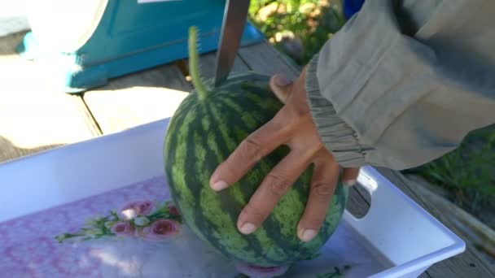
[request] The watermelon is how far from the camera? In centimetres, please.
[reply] The watermelon lies at roughly 111.3 centimetres from the camera.
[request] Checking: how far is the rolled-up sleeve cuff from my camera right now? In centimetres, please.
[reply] The scene depth at the rolled-up sleeve cuff is 103.8 centimetres.
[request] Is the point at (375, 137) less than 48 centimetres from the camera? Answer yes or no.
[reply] No.
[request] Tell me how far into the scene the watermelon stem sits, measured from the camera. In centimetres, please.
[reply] Along the camera's viewing axis, the watermelon stem is 114.9 centimetres out.
